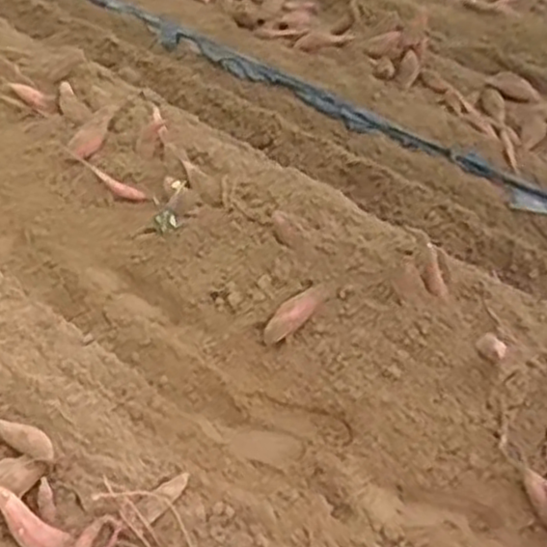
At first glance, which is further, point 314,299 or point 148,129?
point 148,129

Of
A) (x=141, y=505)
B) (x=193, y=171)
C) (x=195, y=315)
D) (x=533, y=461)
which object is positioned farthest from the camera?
(x=193, y=171)

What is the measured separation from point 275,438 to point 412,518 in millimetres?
334

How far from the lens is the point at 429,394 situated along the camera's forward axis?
1.74 m

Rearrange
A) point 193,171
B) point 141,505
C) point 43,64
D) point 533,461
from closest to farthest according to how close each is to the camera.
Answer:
point 141,505 → point 533,461 → point 193,171 → point 43,64

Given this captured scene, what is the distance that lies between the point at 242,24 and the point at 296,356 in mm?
1423

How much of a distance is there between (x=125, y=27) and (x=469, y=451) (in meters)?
1.90

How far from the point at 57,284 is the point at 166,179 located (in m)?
0.41

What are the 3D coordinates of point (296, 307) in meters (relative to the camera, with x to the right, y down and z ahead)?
(0.056, 0.082, 1.882)

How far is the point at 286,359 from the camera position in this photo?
1.84 m

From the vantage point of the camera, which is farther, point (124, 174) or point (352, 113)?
point (352, 113)

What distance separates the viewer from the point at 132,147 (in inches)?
83.05

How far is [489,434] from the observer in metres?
1.71

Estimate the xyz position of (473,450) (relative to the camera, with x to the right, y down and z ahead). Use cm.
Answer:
(43.1, 38.2, 169.9)

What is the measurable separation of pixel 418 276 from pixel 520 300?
309 millimetres

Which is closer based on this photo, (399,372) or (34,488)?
(34,488)

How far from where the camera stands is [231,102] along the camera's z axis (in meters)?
2.44

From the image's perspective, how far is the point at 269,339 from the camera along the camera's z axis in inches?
73.20

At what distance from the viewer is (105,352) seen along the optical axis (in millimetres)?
1759

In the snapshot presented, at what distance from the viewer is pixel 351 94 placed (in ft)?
8.33

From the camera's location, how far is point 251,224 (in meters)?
1.99

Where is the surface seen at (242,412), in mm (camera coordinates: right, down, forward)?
(-71, 315, 1749)

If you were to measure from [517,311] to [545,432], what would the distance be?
0.32 metres
